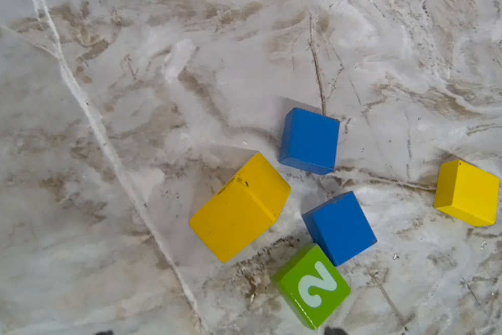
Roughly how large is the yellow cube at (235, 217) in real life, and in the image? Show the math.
True size: about 5.6 cm
Opposite edges: (207, 246), (279, 174)
Apparent size = sqrt((279 - 207)^2 + (246 - 174)^2) = 102 px
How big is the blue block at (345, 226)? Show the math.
True size: about 3.2 cm
Opposite edges: (315, 242), (364, 216)
Apparent size = sqrt((364 - 315)^2 + (242 - 216)^2) = 55 px
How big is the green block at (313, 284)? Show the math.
True size: about 3.1 cm
Opposite edges: (289, 303), (335, 268)
Apparent size = sqrt((335 - 289)^2 + (303 - 268)^2) = 58 px
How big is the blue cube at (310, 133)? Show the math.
True size: about 3.2 cm
Opposite edges: (305, 170), (314, 113)
Apparent size = sqrt((314 - 305)^2 + (170 - 113)^2) = 58 px
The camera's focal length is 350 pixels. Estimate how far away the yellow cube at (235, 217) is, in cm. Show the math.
Depth = focal length * true size / apparent size = 350 * 5.6 / 102 = 19.2 cm
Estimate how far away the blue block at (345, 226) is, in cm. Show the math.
Depth = focal length * true size / apparent size = 350 * 3.2 / 55 = 20.4 cm
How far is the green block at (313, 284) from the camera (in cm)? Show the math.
Depth = focal length * true size / apparent size = 350 * 3.1 / 58 = 18.7 cm
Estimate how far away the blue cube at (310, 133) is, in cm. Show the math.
Depth = focal length * true size / apparent size = 350 * 3.2 / 58 = 19.3 cm
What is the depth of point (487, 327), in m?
0.214
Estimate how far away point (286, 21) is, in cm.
23.6
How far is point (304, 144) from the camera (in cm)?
20.2
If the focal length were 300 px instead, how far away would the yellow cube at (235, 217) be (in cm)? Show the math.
Depth = focal length * true size / apparent size = 300 * 5.6 / 102 = 16.5 cm
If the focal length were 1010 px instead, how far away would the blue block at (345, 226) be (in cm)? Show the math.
Depth = focal length * true size / apparent size = 1010 * 3.2 / 55 = 58.8 cm
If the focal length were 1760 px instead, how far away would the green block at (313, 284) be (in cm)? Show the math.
Depth = focal length * true size / apparent size = 1760 * 3.1 / 58 = 94.1 cm
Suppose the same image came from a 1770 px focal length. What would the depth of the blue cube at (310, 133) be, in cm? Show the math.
Depth = focal length * true size / apparent size = 1770 * 3.2 / 58 = 97.7 cm
